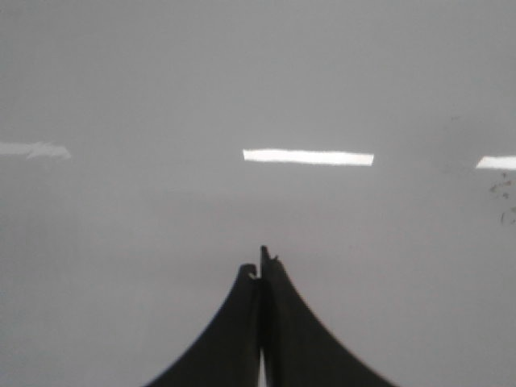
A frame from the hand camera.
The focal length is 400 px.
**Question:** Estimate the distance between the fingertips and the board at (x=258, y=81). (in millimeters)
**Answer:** 363 millimeters

